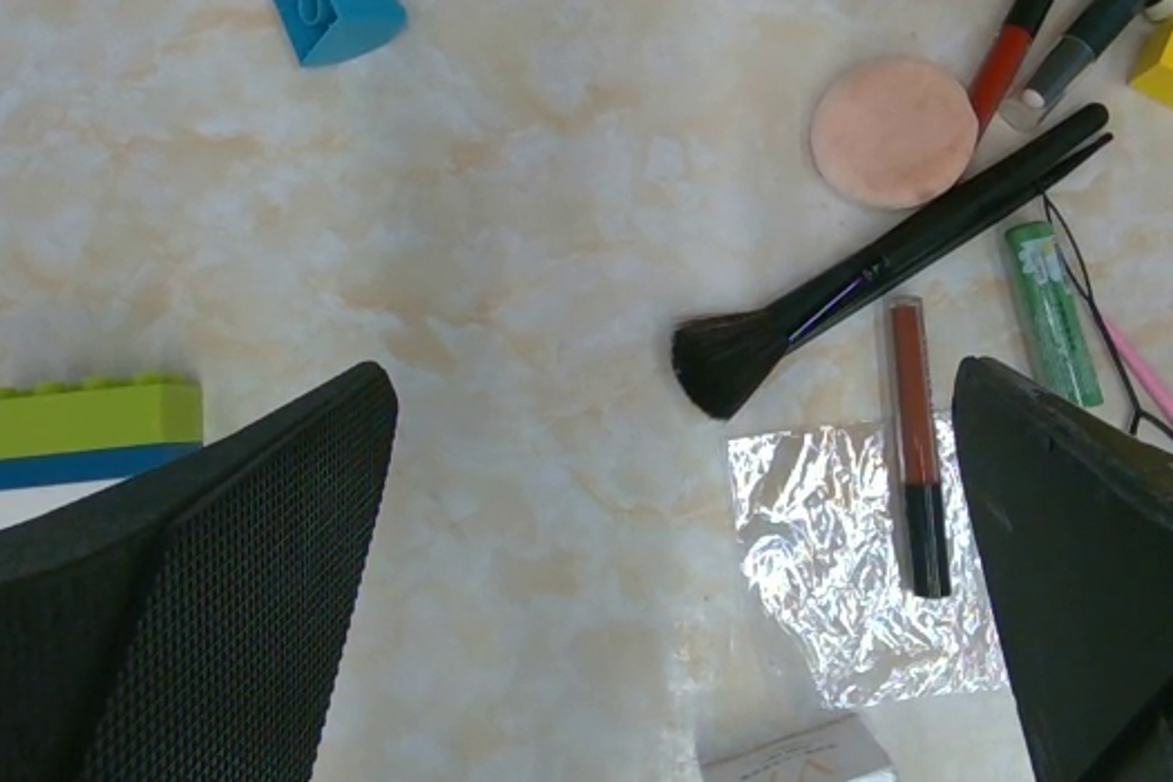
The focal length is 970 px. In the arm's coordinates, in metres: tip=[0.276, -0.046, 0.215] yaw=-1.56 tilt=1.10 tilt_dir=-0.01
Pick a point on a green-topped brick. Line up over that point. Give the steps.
Green-topped brick: pixel (54, 418)
Where the gripper would land: (649, 438)
Error right in the picture ≈ -0.190 m
Error up in the picture ≈ 0.003 m
Picture right, in the arm's axes = (cos(yaw), sin(yaw)) = (cos(-1.56), sin(-1.56)) = (0.011, -1.000)
Picture up, in the arm's axes = (-sin(yaw), cos(yaw)) = (1.000, 0.011)
Move = error right · picture right + error up · picture up = -0.190 · (0.011, -1.000) + 0.003 · (1.000, 0.011) = (0.001, 0.190) m
Goal = tip + move = (0.276, -0.046) + (0.001, 0.190) = (0.277, 0.144) m
Distance to move = √(0.001² + 0.190²) = 0.190 m
Lined up before the move (within 0.02 m)? 0.190 ≥ 0.02, so no
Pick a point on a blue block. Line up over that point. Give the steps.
Blue block: pixel (345, 16)
Where the gripper would land: (649, 438)
Error right in the picture ≈ -0.107 m
Error up in the picture ≈ 0.142 m
Picture right, in the arm's axes = (cos(yaw), sin(yaw)) = (cos(-1.56), sin(-1.56)) = (0.011, -1.000)
Picture up, in the arm's axes = (-sin(yaw), cos(yaw)) = (1.000, 0.011)
Move = error right · picture right + error up · picture up = -0.107 · (0.011, -1.000) + 0.142 · (1.000, 0.011) = (0.141, 0.109) m
Goal = tip + move = (0.276, -0.046) + (0.141, 0.109) = (0.417, 0.063) m
Distance to move = √(0.141² + 0.109²) = 0.178 m
Lined up before the move (within 0.02 m)? 0.178 ≥ 0.02, so no
